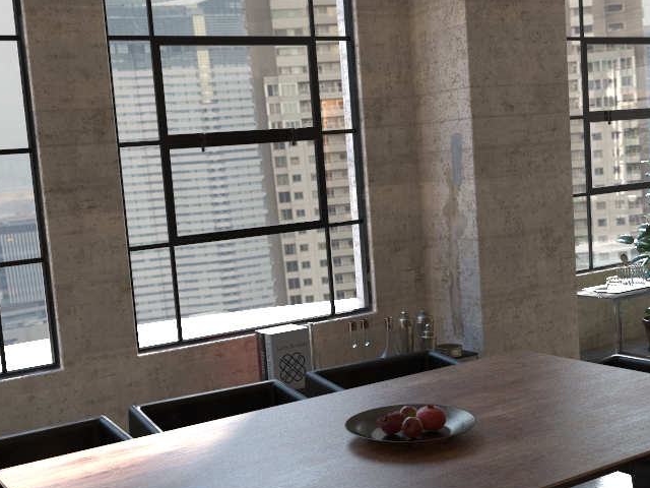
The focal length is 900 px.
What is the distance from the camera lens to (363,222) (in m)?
6.29

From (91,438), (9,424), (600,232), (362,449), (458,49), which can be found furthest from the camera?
(600,232)

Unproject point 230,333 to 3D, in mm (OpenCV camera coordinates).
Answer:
(-611, 579, 5755)

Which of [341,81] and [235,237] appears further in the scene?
[341,81]

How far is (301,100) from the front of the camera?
19.7 ft

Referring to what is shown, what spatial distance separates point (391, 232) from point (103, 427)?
3246mm

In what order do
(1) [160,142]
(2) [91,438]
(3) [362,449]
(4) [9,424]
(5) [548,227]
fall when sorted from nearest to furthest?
(3) [362,449], (2) [91,438], (4) [9,424], (1) [160,142], (5) [548,227]

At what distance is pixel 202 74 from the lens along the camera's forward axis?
221 inches

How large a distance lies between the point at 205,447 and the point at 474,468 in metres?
0.92

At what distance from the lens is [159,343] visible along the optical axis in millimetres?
5518

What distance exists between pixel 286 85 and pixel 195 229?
3.76 ft

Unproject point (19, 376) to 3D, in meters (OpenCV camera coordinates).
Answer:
(-1.73, 0.75, 5.01)

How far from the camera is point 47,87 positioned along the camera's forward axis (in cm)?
502

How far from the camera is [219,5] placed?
5.67m

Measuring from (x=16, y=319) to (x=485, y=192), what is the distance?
310cm

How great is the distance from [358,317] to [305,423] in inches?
119

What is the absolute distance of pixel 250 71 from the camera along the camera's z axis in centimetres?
580

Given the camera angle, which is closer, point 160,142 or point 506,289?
point 160,142

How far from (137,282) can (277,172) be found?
1200mm

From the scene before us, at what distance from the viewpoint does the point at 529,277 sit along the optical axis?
632cm

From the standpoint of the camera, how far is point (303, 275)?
6073 millimetres

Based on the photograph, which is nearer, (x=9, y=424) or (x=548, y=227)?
(x=9, y=424)

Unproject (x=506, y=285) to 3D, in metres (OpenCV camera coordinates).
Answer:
(1.23, 0.28, 6.20)
